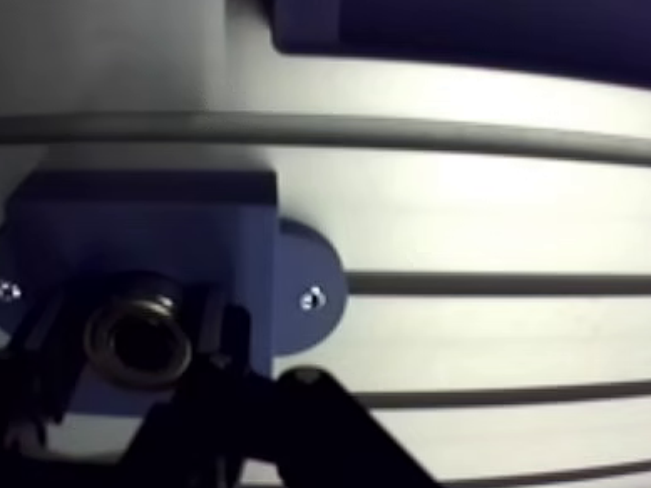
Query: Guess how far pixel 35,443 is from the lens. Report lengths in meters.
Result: ~0.128 meters
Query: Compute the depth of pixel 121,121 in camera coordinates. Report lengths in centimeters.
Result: ~17.9 centimeters
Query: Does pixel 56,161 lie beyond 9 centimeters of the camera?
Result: yep
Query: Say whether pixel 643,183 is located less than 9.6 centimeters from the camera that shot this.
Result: nope
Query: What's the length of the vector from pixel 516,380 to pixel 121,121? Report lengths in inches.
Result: ~6.6 inches
